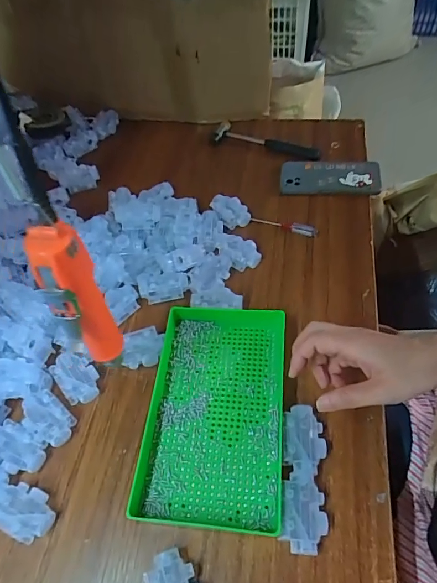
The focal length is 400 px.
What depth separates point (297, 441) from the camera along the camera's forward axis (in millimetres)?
423

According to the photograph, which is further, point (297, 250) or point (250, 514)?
point (297, 250)

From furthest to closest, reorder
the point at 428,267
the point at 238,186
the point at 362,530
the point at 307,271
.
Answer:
the point at 428,267 → the point at 238,186 → the point at 307,271 → the point at 362,530

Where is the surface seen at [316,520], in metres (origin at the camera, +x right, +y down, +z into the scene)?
(0.094, 0.220, 0.387)

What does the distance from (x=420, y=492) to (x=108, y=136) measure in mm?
785

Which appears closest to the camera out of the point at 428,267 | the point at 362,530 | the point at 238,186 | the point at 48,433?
the point at 362,530

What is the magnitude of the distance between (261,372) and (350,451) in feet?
0.420

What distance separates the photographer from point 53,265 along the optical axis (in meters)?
0.277

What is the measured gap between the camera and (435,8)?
5.826ft

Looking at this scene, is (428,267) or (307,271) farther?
(428,267)

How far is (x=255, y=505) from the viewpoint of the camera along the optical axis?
15.90 inches

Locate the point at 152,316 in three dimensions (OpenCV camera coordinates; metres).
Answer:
(-0.094, 0.036, 0.570)

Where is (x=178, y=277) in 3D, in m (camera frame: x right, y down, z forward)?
(-0.056, -0.019, 0.562)

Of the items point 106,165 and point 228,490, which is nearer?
point 228,490

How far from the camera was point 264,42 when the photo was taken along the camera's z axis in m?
0.696

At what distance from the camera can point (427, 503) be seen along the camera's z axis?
0.476m

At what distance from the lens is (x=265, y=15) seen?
2.039 feet

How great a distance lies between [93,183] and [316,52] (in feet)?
4.926

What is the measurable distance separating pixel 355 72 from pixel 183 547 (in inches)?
79.30

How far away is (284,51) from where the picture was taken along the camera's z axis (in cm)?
179.3

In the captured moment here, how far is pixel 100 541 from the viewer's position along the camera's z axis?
0.409 m

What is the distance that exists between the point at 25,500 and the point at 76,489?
50mm

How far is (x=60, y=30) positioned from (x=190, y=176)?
0.373 metres
